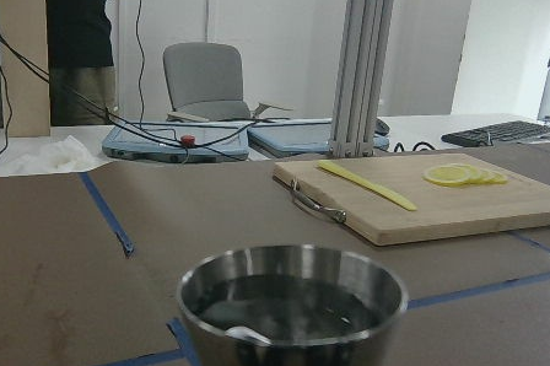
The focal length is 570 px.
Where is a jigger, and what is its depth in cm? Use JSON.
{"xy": [292, 353], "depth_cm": 16.0}
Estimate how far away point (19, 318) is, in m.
0.401
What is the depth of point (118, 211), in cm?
60.1
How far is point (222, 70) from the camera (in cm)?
243.1
